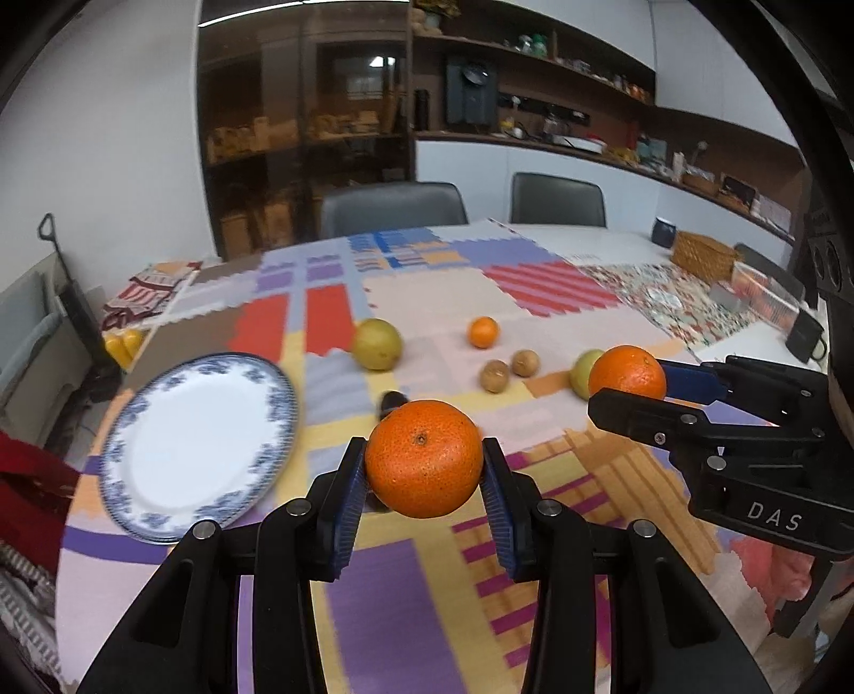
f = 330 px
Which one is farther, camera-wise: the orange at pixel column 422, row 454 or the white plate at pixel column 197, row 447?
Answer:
The white plate.
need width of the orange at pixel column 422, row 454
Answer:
3.8 centimetres.
